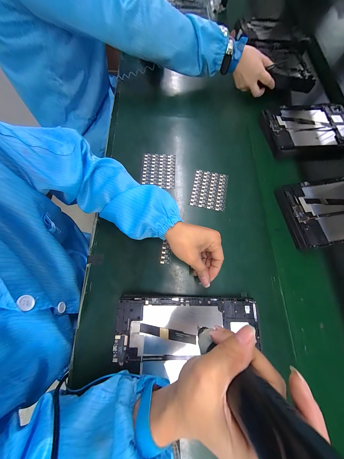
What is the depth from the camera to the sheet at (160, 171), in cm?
36.0
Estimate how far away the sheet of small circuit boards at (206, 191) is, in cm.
34.7
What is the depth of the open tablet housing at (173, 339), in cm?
24.5
